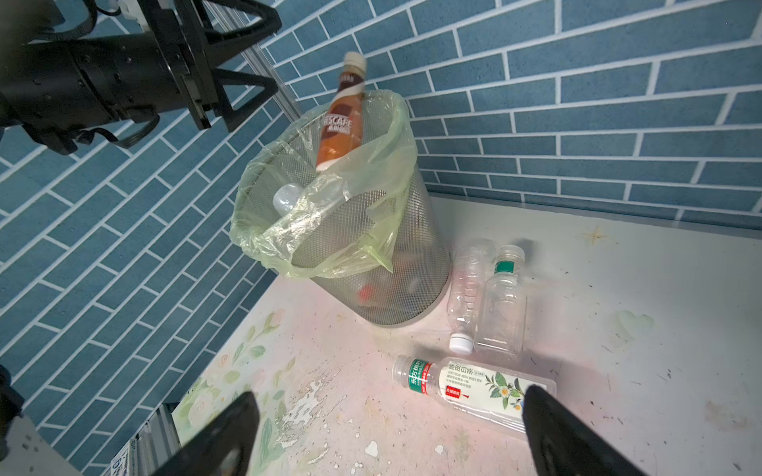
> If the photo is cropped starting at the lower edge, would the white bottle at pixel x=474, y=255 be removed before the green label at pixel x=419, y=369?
no
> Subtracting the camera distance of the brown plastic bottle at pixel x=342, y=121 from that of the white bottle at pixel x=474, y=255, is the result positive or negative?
positive
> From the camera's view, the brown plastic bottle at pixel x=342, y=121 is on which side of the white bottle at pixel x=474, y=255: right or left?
left
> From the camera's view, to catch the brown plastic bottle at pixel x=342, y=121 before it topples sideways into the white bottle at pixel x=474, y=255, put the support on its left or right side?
right
